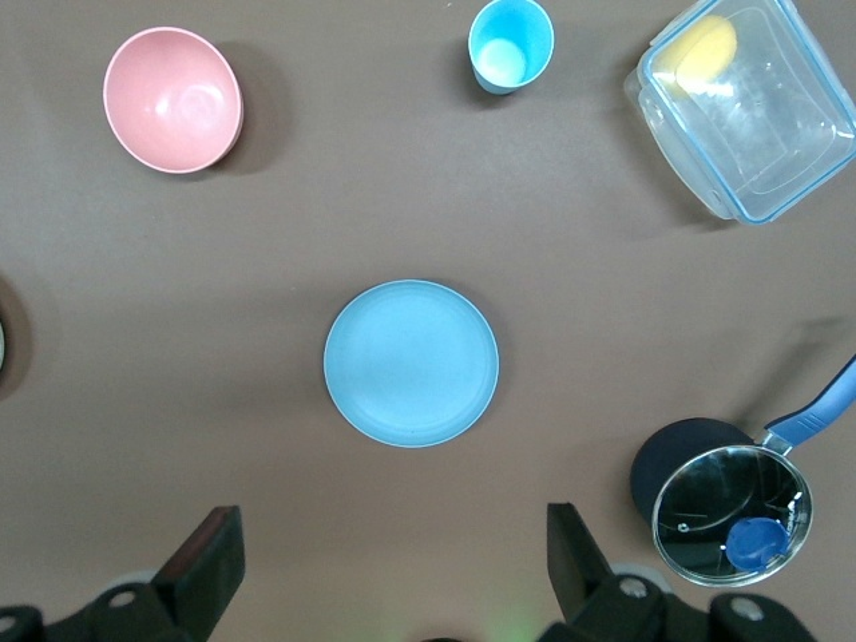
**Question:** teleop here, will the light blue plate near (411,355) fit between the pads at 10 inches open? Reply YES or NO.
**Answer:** YES

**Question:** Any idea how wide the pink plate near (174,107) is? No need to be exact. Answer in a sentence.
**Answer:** I'd say 5 inches.

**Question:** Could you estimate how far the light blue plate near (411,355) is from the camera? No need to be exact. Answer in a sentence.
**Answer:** It's about 24 inches away.

